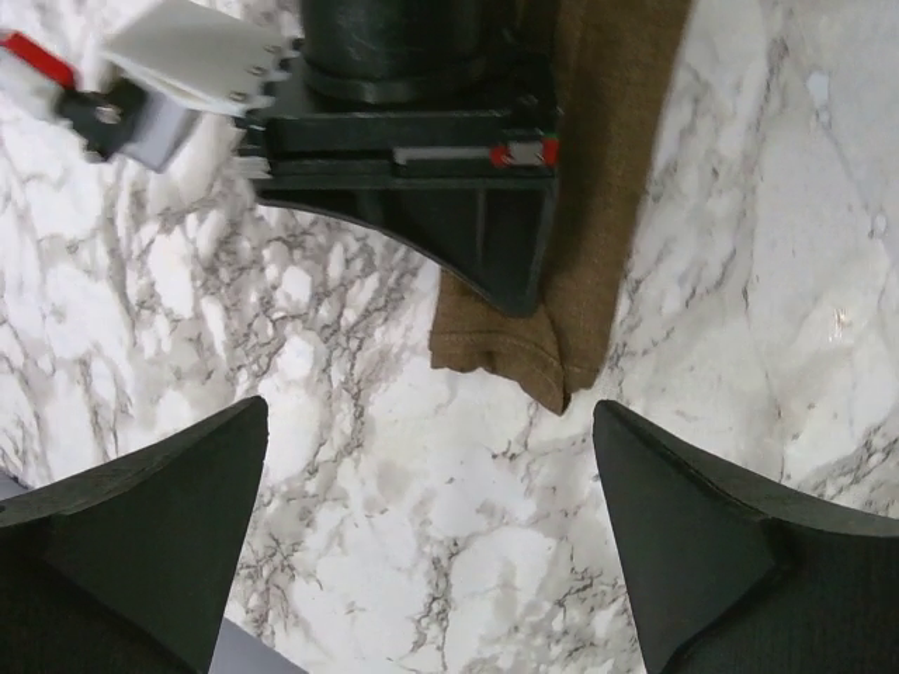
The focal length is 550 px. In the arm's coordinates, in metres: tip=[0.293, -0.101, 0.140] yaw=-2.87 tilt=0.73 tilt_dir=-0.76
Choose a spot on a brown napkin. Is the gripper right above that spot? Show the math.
Brown napkin: pixel (613, 48)
Where the gripper would land: (551, 321)
Error right in the picture: about 0.025 m
Error up in the picture: about 0.110 m
Picture right, in the arm's axes = (cos(yaw), sin(yaw)) = (cos(-2.87), sin(-2.87)) = (-0.963, -0.268)
Picture up, in the arm's axes = (-sin(yaw), cos(yaw)) = (0.268, -0.963)
Move = error right * picture right + error up * picture up = 0.025 * (-0.963, -0.268) + 0.110 * (0.268, -0.963) = (0.005, -0.113) m
Target = tip + move = (0.293, -0.101) + (0.005, -0.113) = (0.298, -0.214) m
Distance to move = sqrt(0.005^2 + (-0.113)^2) = 0.113 m
Lined up (within 0.02 m)? 0.113 >= 0.02, so no
